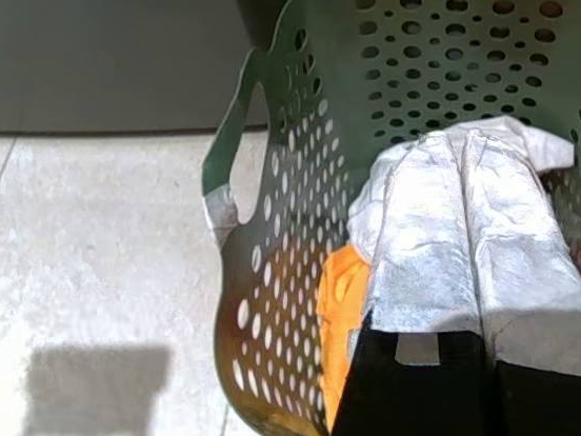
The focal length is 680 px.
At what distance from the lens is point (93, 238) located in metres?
0.859

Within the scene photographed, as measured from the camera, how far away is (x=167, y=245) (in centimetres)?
83.6

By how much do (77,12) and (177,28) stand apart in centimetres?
9.6

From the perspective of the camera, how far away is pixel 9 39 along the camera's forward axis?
0.755 m

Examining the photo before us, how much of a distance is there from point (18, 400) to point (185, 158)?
32.6 centimetres

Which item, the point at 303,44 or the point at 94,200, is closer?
the point at 303,44

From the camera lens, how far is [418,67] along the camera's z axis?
2.123 feet

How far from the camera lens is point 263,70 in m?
0.509

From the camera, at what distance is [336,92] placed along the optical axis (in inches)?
25.76

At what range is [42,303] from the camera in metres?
0.830

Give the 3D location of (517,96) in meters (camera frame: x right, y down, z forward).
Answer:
(0.227, -0.122, 0.652)

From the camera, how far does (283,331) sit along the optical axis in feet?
1.864

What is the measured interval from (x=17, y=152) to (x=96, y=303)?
0.255 m

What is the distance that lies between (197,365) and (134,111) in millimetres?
316

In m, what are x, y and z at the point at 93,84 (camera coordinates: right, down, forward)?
(-0.222, -0.154, 0.815)

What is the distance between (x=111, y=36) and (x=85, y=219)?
0.796 feet

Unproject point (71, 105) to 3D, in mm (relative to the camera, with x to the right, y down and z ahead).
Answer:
(-257, -136, 856)

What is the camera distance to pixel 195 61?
763 mm

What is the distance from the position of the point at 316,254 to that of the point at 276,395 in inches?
6.66
